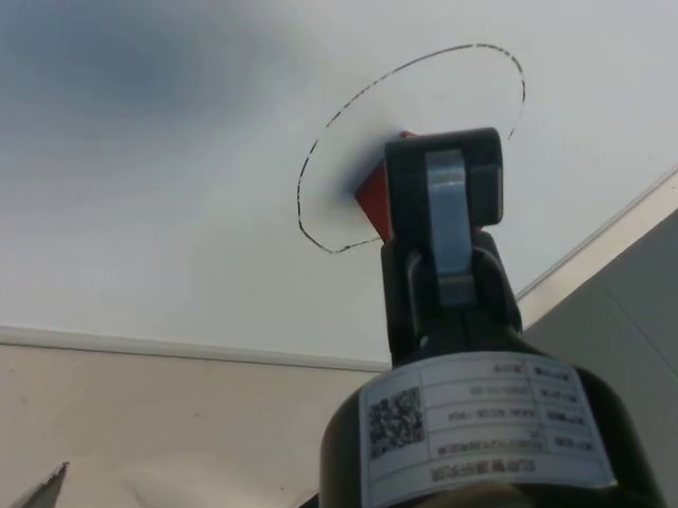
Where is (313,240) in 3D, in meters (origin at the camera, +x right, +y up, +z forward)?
(-0.016, 0.009, 0.410)

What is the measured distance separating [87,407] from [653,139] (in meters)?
0.46

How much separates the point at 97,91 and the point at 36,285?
0.400 feet

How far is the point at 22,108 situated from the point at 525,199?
0.35 metres

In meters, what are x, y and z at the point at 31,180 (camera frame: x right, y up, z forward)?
(-0.134, 0.032, 0.285)

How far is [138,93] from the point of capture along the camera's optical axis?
0.28m

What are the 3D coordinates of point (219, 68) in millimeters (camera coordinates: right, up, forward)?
(-52, 80, 282)

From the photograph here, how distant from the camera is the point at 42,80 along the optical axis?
0.25 metres

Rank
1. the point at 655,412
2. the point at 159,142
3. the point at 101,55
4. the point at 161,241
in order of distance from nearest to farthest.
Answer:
the point at 101,55
the point at 159,142
the point at 161,241
the point at 655,412

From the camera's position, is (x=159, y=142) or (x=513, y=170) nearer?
(x=159, y=142)

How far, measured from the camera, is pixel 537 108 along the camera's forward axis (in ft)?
1.32

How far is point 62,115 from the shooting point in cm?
26.7

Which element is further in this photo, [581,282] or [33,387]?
[581,282]

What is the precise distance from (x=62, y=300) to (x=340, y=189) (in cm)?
16.6

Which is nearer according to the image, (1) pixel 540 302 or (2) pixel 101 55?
(2) pixel 101 55

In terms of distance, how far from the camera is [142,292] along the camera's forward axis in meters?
0.38

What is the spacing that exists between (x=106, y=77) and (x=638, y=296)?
923 millimetres

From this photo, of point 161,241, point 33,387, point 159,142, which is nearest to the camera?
point 159,142

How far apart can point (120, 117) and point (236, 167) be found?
0.221 ft

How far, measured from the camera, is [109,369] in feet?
1.41

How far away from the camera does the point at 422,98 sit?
35.0cm

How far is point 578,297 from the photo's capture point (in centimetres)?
105.6

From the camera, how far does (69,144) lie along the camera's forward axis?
27.9cm
